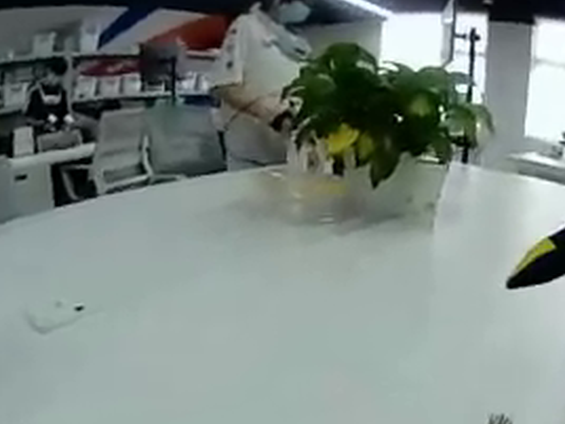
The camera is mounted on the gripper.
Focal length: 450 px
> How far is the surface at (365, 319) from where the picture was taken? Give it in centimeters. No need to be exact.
41 centimeters
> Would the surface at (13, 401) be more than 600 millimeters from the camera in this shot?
nope
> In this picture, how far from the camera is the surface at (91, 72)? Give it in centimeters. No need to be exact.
536 centimeters
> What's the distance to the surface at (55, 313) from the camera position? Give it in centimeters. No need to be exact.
43 centimeters
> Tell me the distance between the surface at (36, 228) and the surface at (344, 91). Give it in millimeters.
632 millimeters
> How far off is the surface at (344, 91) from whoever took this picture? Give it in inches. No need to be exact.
30 inches
